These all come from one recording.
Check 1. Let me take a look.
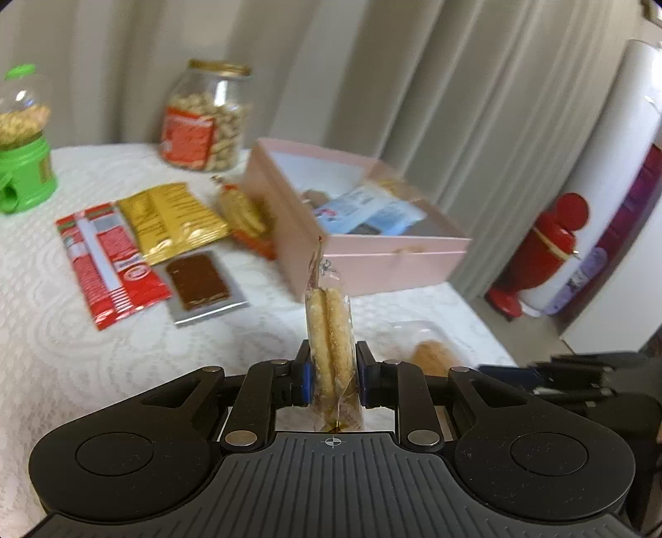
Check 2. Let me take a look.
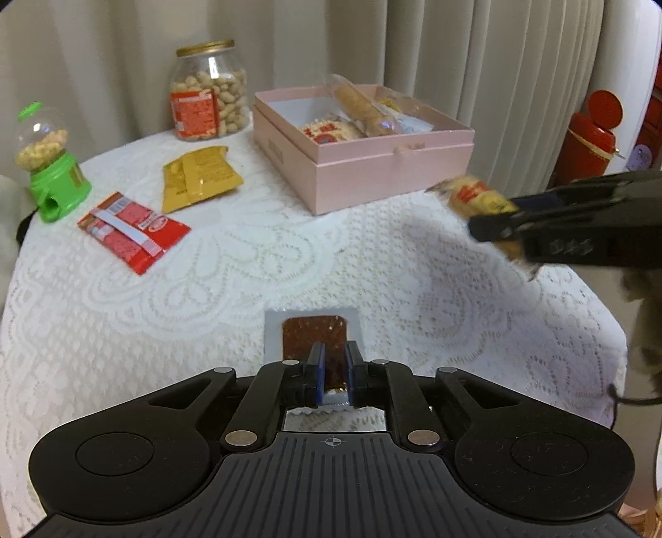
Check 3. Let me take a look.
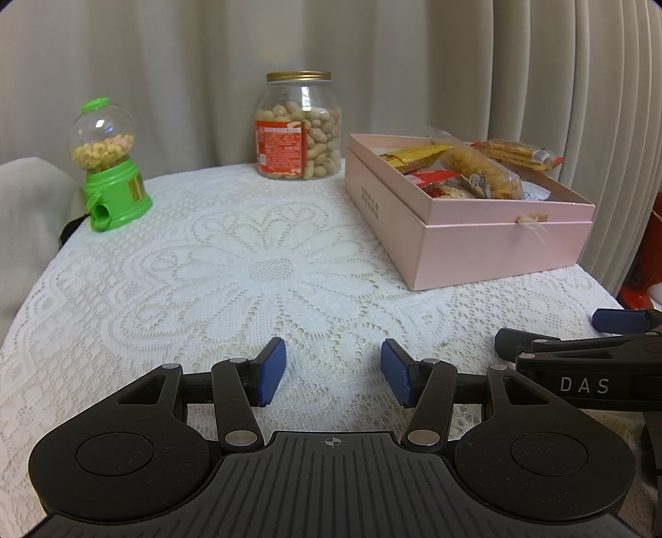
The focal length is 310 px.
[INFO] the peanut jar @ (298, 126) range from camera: 34.2 cm
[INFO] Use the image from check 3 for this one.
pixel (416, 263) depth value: 20.0 cm
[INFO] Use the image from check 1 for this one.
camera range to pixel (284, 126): 48.2 cm
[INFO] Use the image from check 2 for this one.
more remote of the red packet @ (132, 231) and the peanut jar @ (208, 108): the peanut jar
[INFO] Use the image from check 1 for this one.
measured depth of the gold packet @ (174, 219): 24.6 cm
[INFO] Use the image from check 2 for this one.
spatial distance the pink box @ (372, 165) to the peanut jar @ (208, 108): 25.7 cm
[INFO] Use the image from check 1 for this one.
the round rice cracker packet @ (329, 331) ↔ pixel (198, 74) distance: 36.3 cm
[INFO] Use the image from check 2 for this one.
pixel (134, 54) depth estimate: 31.0 cm
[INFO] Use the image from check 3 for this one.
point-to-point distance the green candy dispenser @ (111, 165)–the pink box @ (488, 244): 37.2 cm
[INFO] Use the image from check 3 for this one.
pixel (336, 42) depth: 37.4 cm
